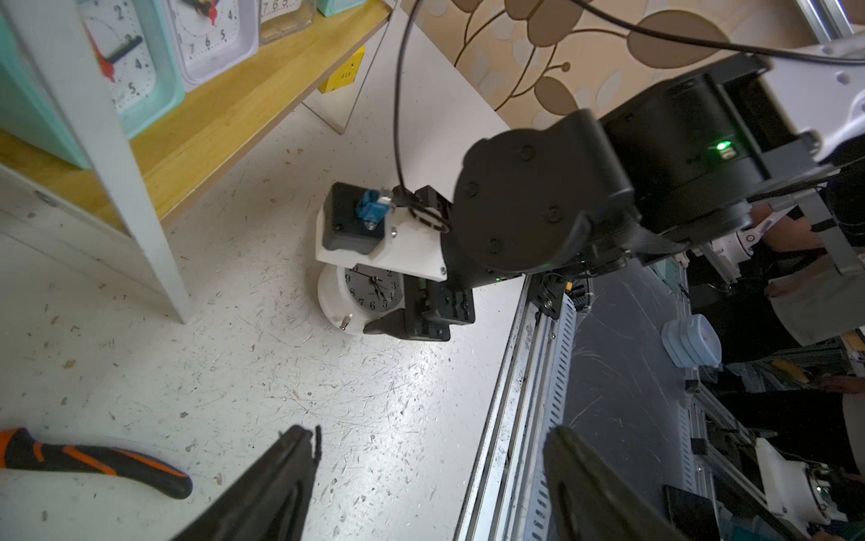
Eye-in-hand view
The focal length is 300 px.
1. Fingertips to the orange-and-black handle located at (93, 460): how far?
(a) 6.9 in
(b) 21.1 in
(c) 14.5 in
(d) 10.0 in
(d)
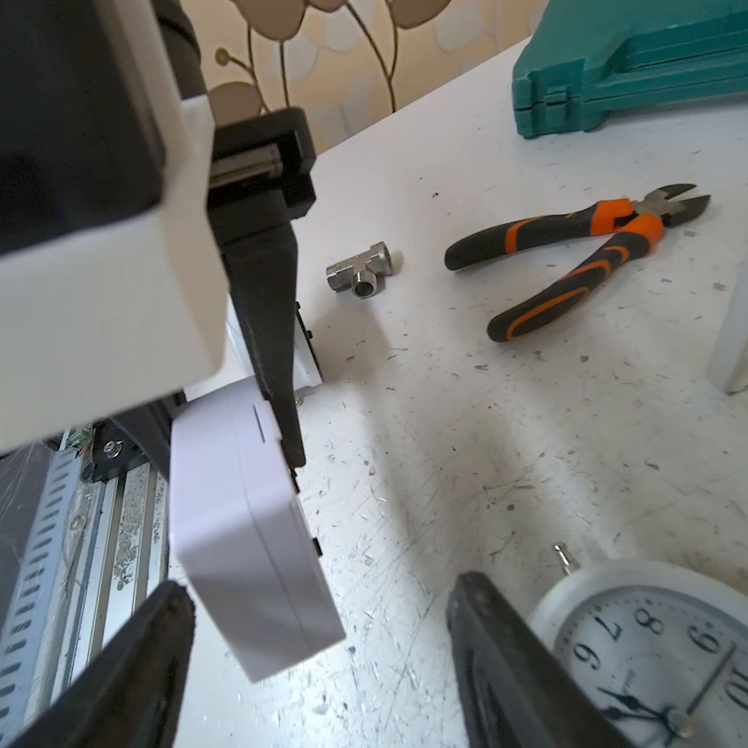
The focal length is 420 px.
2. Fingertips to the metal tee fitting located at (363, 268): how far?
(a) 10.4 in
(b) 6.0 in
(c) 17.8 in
(a)
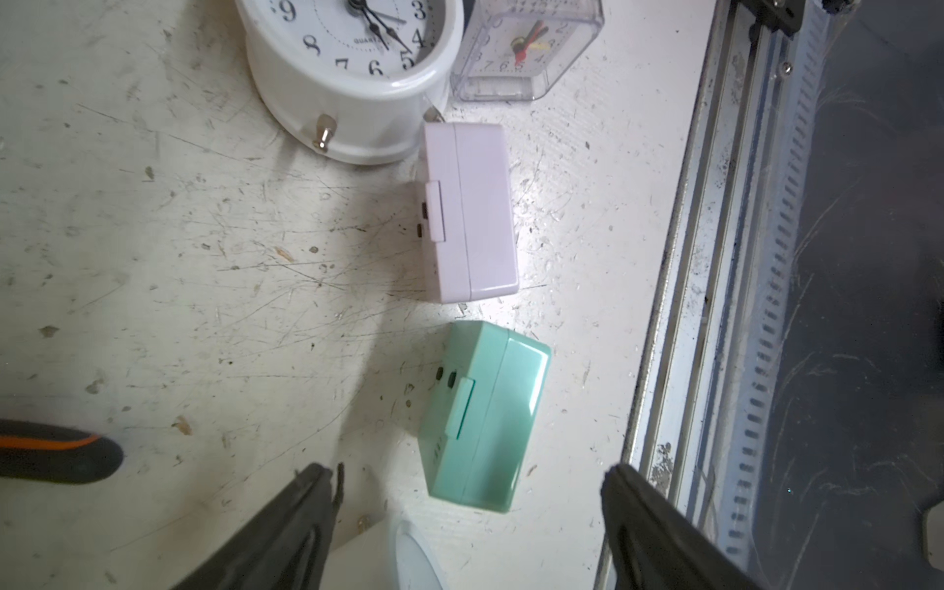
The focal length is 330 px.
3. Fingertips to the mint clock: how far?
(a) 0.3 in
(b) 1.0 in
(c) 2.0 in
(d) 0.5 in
(b)
